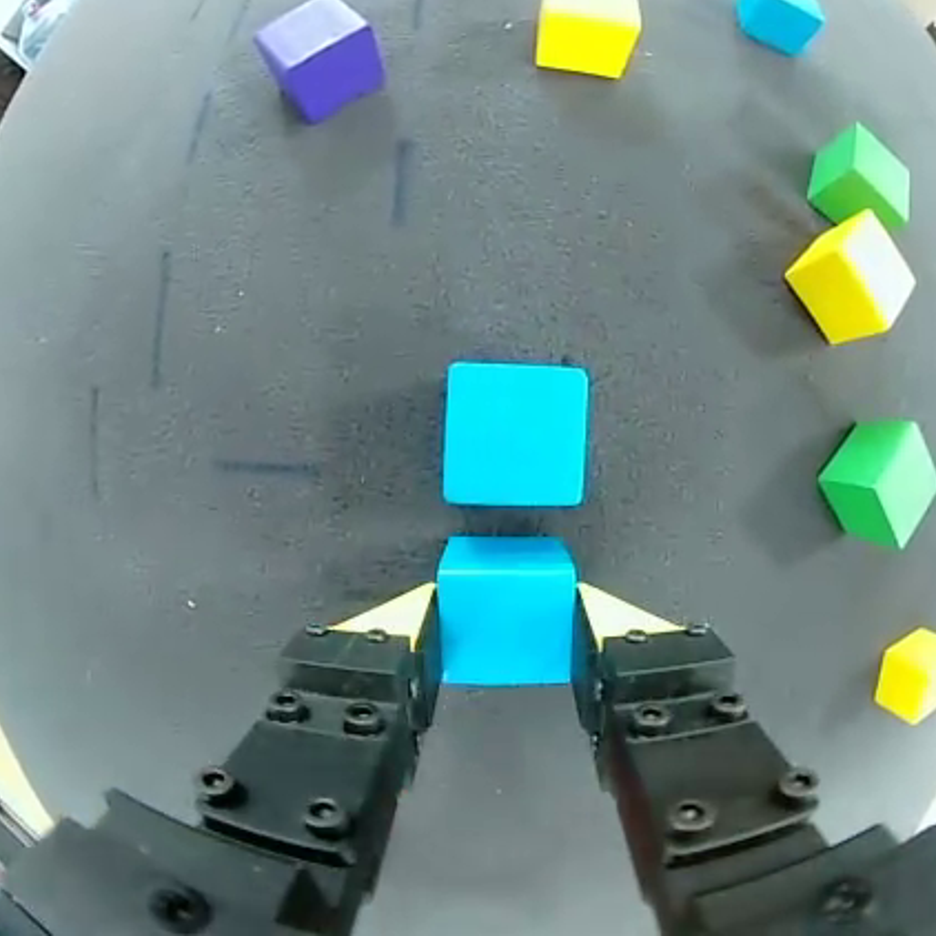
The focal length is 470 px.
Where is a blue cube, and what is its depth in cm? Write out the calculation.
Location: (515, 415)
Opposite edges: (444, 432), (584, 438)
Span in pixels = √((584 - 444)² + (438 - 432)²) = 140 px
Physical span ≈ 3.0 cm
Depth = focal length × physical span / span in pixels = 470 × 3.0 / 140 = 10.1 cm
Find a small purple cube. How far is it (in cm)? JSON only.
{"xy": [318, 49], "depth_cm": 9.8}
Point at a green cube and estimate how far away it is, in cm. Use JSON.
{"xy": [879, 482], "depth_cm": 10.5}
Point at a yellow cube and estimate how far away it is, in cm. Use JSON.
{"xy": [588, 21], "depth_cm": 10.5}
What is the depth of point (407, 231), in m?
0.128
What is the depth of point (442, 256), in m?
0.128
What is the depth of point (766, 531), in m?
0.132
